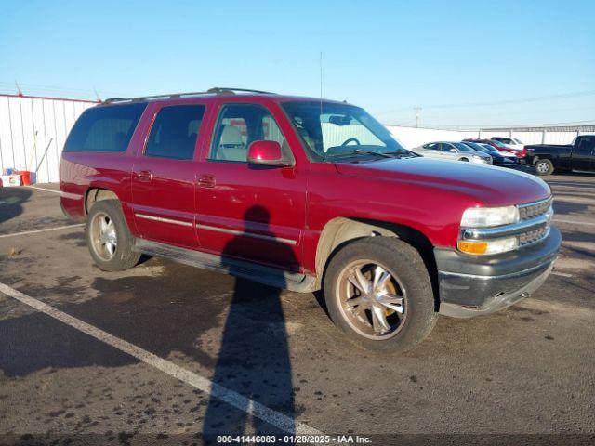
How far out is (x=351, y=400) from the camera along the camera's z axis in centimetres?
291

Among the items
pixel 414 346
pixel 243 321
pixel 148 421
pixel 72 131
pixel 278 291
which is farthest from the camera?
pixel 72 131

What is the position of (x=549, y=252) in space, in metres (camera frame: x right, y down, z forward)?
(1.94, 0.23, 3.63)

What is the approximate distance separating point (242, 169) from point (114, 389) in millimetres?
2054

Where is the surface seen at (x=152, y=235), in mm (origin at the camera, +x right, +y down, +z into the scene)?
(-1585, 137, 5137)

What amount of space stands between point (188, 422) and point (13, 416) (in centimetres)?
103

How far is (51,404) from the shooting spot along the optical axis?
288cm

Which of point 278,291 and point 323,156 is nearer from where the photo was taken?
point 323,156

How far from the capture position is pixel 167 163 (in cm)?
479

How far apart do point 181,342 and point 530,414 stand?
249 cm

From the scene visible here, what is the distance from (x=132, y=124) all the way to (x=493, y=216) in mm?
4008

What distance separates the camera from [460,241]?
313 cm

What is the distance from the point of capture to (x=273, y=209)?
3979 mm

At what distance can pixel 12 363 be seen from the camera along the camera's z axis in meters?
3.38

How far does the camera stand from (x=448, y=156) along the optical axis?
21.3 metres

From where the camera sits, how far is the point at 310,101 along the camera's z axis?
14.8ft

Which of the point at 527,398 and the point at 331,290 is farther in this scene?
the point at 331,290

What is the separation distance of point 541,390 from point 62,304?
4.14m

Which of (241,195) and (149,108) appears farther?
(149,108)

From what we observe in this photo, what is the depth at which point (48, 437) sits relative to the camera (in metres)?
2.58

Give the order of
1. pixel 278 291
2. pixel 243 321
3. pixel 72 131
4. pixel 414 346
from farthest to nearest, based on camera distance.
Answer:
pixel 72 131 → pixel 278 291 → pixel 243 321 → pixel 414 346

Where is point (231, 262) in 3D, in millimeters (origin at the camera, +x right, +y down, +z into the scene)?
(-621, 369, 4402)

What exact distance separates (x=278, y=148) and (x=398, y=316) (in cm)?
165
